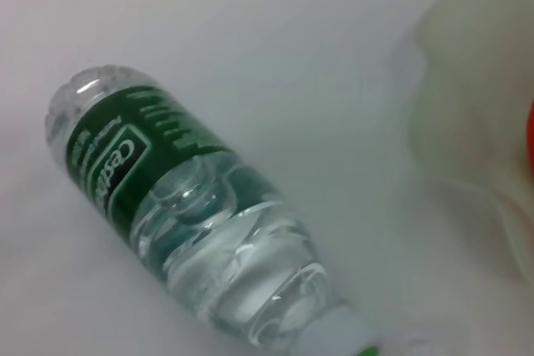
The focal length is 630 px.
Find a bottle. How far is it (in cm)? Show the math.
Position in the image: (202, 219)
Edges: (163, 282), (269, 184)
Size in pixels = √((269 - 163)² + (282 - 184)²) = 144 px
True size ≈ 5.4 cm
Distance from the camera = focal length × true size / size in pixels = 630 × 5.4 / 144 = 23.6 cm
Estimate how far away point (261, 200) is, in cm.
23.5
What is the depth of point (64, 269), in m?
0.29
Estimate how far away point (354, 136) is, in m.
0.31
